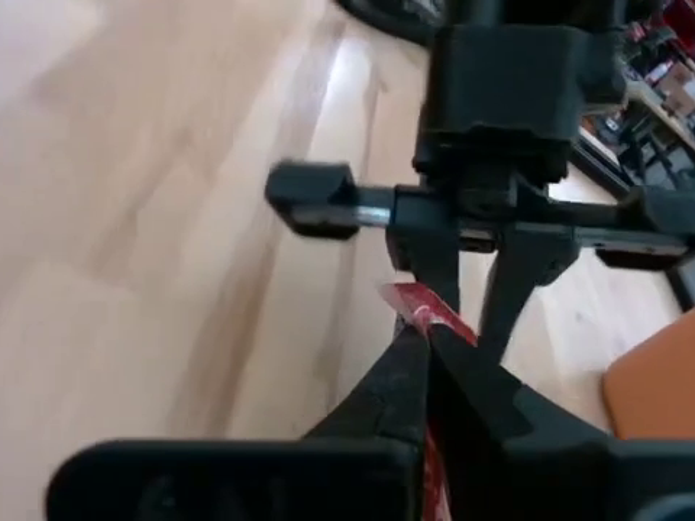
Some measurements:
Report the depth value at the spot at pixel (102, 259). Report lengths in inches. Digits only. 8.1
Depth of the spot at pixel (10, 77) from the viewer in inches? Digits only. 9.1
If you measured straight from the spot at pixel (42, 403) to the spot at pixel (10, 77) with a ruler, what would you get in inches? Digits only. 6.4
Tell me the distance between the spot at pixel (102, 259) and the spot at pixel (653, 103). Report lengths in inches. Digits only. 132.4
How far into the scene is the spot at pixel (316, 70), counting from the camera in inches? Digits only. 15.5
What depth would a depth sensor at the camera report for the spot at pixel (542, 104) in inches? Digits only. 5.5
